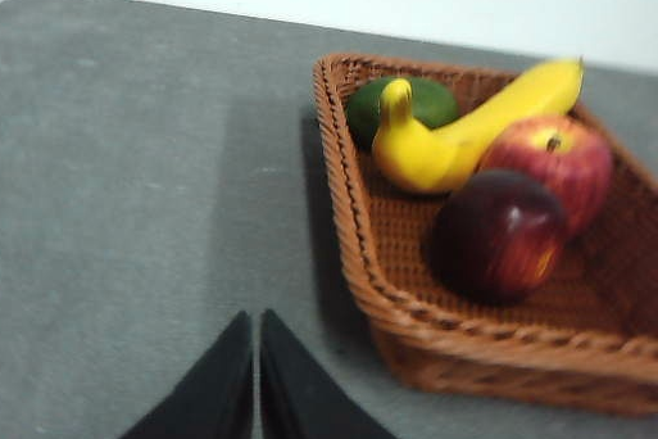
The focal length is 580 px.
(1) If the photo were mistakenly rotated 180 degrees and then flipped top-to-bottom, which side of centre would the plum at (498, 235) be on, right or left?
Solution: left
(2) Pushing a blind up over this picture from the bottom, which disappears first: the red apple at (556, 163) or the plum at (498, 235)?
Solution: the plum
(3) Which way could the red apple at (556, 163) slide in the image and risk hitting the green fruit at (434, 103), right or left?
Solution: left
(4) With view-space z negative in front of the camera, would the green fruit at (434, 103) or the plum at (498, 235) have a z of smaller magnitude? Answer the plum at (498, 235) or the green fruit at (434, 103).
Solution: the plum
